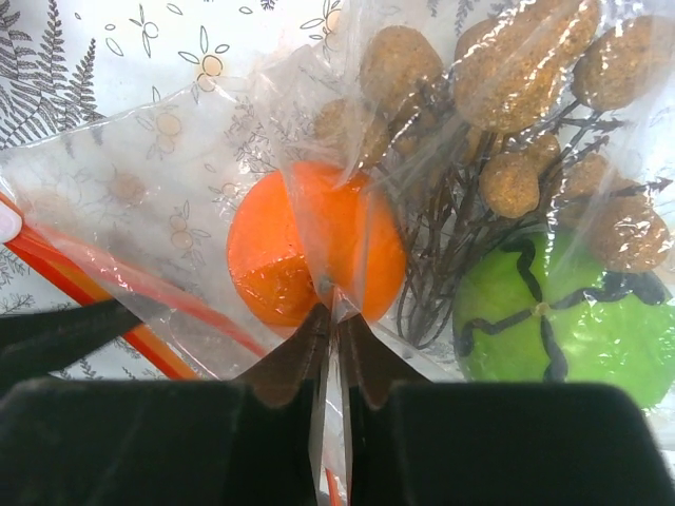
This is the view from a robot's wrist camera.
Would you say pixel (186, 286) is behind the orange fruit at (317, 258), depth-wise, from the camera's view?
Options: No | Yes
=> Yes
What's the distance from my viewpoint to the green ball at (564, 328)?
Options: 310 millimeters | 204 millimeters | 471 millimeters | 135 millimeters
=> 135 millimeters
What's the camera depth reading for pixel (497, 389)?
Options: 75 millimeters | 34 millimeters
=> 34 millimeters
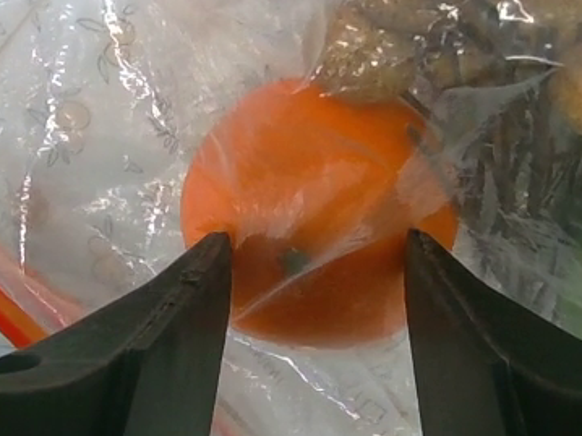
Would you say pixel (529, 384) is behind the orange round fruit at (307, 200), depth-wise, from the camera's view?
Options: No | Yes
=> No
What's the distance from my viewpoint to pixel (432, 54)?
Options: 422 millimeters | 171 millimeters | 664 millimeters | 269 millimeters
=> 171 millimeters
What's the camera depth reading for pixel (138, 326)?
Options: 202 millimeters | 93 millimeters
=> 93 millimeters
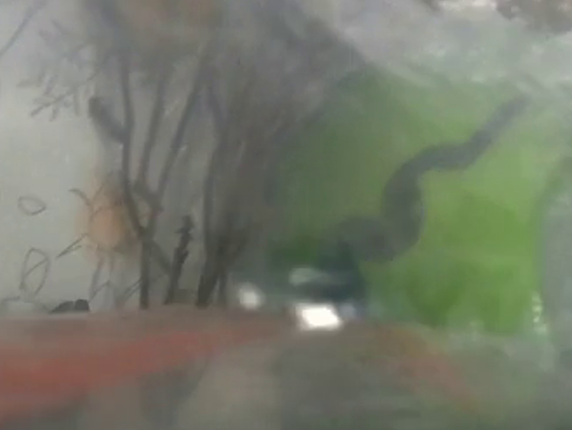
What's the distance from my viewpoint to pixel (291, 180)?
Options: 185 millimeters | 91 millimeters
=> 185 millimeters
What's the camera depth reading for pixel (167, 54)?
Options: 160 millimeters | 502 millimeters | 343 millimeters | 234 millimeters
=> 160 millimeters
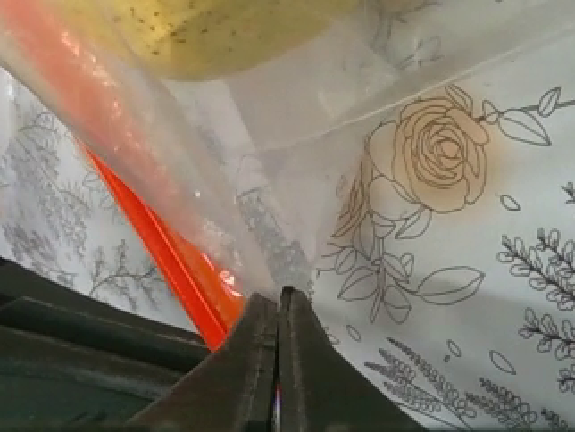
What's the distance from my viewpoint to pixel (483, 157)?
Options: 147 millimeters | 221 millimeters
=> 147 millimeters
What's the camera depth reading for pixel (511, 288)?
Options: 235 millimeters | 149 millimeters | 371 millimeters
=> 149 millimeters
